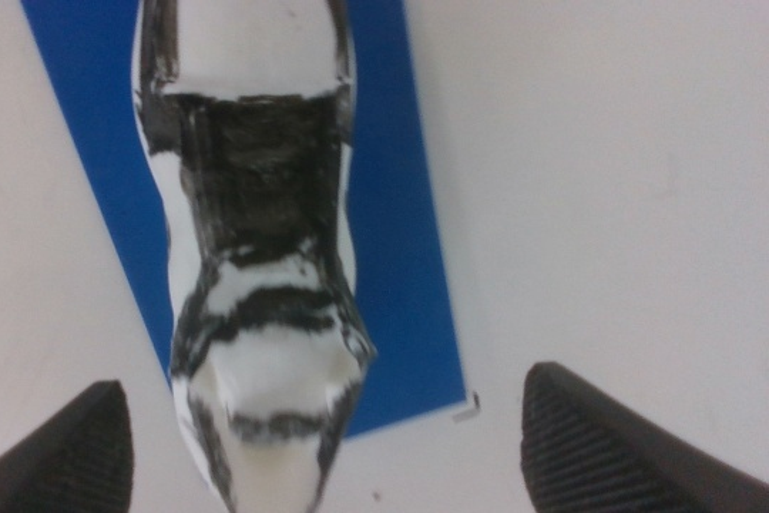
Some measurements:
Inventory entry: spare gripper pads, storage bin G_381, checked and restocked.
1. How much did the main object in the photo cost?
I can't tell its price from the photo.
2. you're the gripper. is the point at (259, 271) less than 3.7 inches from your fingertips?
Yes.
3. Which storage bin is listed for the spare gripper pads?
The spare gripper pads are listed in storage bin G_381.
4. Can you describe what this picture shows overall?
A long white object with dark, streaky markings lies over a flat blue rectangle on a pale surface. Two dark, ridged gripper fingers reach in from the lower left and lower right. The picture is somewhat blurry.
